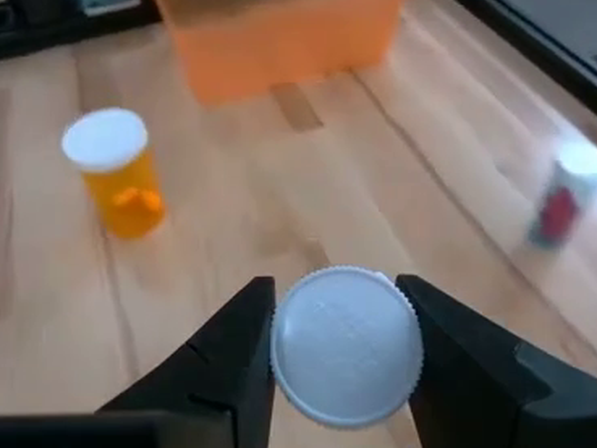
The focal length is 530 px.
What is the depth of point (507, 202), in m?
0.325
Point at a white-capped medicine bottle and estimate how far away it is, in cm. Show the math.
Location: (345, 342)
Edge pixels: (347, 266), (347, 427)
Span in pixels = 427 - 266 = 161 px
Physical span ~ 2.5 cm
Distance from the camera = focal length * physical span / span in pixels = 530 * 2.5 / 161 = 8.2 cm
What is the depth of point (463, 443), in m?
0.073
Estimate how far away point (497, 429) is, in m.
0.064
